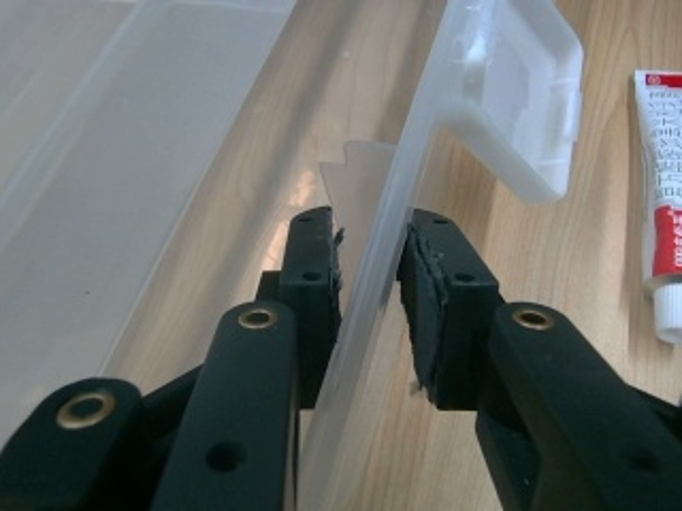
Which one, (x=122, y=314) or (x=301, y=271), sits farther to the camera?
(x=122, y=314)

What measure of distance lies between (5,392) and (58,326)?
31mm

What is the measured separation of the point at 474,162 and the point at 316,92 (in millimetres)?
85

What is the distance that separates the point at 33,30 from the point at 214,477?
34.5 cm

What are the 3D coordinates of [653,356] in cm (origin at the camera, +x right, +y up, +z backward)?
(10.8, -3.5, -16.1)

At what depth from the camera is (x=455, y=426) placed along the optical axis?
159mm

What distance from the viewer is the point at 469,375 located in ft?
0.257

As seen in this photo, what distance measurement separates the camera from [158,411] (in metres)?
0.063

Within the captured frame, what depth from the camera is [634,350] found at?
16.2 centimetres

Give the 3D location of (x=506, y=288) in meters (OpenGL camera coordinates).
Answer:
(0.064, -0.013, -0.180)

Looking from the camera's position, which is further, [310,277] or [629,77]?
[629,77]

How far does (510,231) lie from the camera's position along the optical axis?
0.627ft

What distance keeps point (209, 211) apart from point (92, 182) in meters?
0.064

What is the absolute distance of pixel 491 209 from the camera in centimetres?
19.7

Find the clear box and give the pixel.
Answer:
(99, 160)

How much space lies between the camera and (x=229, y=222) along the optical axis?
0.671 feet

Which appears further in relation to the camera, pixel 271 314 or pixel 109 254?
pixel 109 254

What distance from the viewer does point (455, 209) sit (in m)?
0.199
